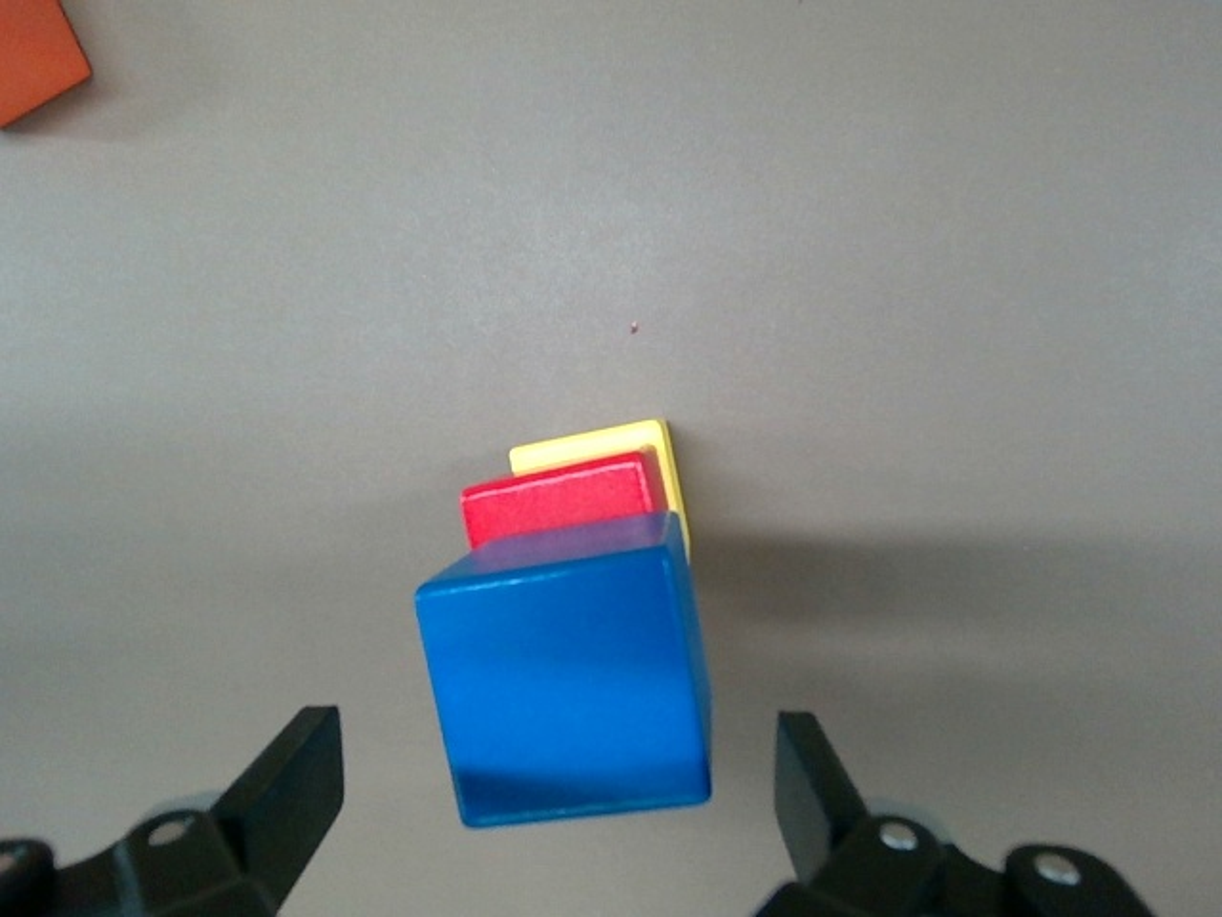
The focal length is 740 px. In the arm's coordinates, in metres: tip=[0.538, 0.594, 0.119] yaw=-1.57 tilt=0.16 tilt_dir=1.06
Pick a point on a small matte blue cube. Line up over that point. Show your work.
Small matte blue cube: at (562, 631)
Going straight down, the gripper lands at: (567, 730)
Error right in the picture ~ 0.005 m
Error up in the picture ~ 0.029 m
Picture right, in the arm's axes = (cos(yaw), sin(yaw)) = (cos(-1.57), sin(-1.57)) = (0.001, -1.000)
Picture up, in the arm's axes = (-sin(yaw), cos(yaw)) = (1.000, 0.001)
Move = error right * picture right + error up * picture up = 0.005 * (0.001, -1.000) + 0.029 * (1.000, 0.001) = (0.029, -0.005) m
New position = tip + move = (0.538, 0.594) + (0.029, -0.005) = (0.567, 0.589) m
Distance to move = sqrt(0.029**2 + (-0.005)**2) = 0.029 m
Lined up to begin with (within 0.02 m)? 0.029 >= 0.02, so no
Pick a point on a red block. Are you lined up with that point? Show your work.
Red block: at (617, 486)
Going straight down, the gripper lands at: (567, 730)
Error right in the picture ~ 0.009 m
Error up in the picture ~ 0.053 m
Picture right, in the arm's axes = (cos(yaw), sin(yaw)) = (cos(-1.57), sin(-1.57)) = (0.001, -1.000)
Picture up, in the arm's axes = (-sin(yaw), cos(yaw)) = (1.000, 0.001)
Move = error right * picture right + error up * picture up = 0.009 * (0.001, -1.000) + 0.053 * (1.000, 0.001) = (0.053, -0.009) m
New position = tip + move = (0.538, 0.594) + (0.053, -0.009) = (0.591, 0.585) m
Distance to move = sqrt(0.053**2 + (-0.009)**2) = 0.054 m
Lined up (within 0.02 m)? 0.054 >= 0.02, so no
